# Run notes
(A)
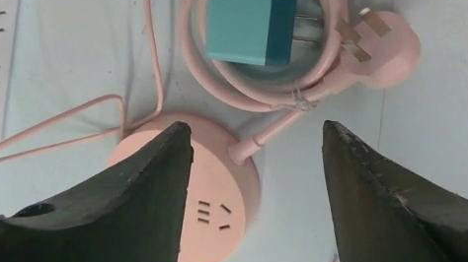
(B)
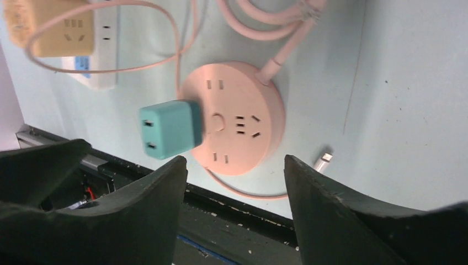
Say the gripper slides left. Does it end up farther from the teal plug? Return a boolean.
False
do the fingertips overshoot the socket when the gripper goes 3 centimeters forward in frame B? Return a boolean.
False
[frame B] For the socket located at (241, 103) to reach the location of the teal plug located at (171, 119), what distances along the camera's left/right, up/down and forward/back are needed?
Left by 5.4 centimeters, then down by 1.3 centimeters, then back by 0.7 centimeters
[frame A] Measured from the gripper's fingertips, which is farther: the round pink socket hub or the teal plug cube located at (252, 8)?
The round pink socket hub
